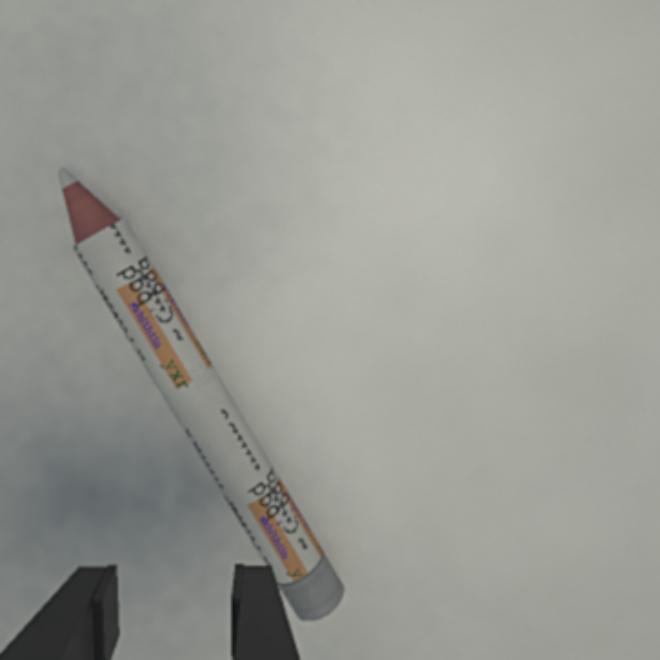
the marker at (200, 402) z distance from camera (centimeters) ... 20.6
estimated depth of the spot at (431, 91) (centimeters) ... 20.5
lens-to-spot at (193, 30) distance (centimeters) ... 19.7
depth reading for the spot at (39, 128) (centimeters) ... 20.1
camera depth of the spot at (220, 480) (centimeters) ... 21.3
